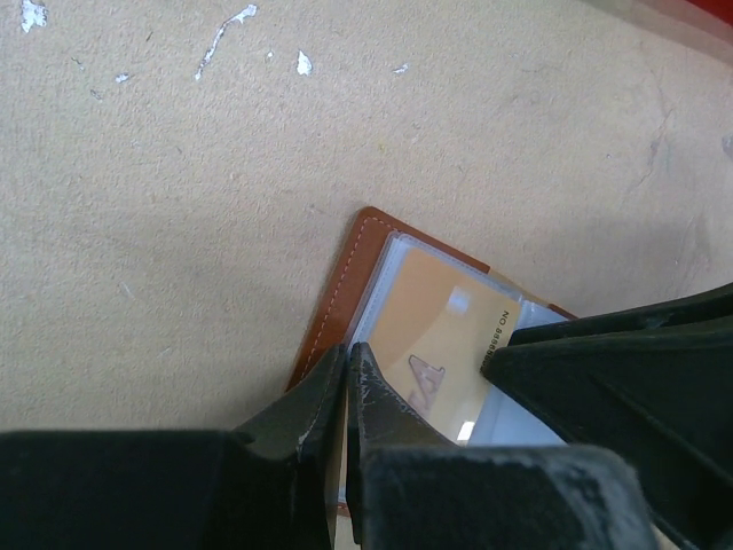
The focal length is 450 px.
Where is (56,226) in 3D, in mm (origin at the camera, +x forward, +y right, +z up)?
(117, -84, 14)

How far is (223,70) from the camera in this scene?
133mm

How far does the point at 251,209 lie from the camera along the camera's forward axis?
0.458 feet

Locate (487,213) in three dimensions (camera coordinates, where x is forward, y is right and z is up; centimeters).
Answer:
(18.2, 4.7, 2.7)

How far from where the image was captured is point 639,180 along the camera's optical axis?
22.5cm

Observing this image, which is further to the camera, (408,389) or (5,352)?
(408,389)

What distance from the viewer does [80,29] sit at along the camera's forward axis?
0.12 m

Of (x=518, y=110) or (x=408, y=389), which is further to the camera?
(x=518, y=110)

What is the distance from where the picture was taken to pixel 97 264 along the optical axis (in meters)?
0.12

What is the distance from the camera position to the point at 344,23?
14.8 cm

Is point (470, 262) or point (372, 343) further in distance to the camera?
point (470, 262)

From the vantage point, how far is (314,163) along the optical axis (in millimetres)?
148

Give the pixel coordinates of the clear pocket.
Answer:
[395,245]

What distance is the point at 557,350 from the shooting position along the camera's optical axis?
149 millimetres

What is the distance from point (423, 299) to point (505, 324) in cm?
3.8

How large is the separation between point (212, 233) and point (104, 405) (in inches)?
2.27

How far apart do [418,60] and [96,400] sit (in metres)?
0.15

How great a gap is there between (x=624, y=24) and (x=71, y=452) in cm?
26.7
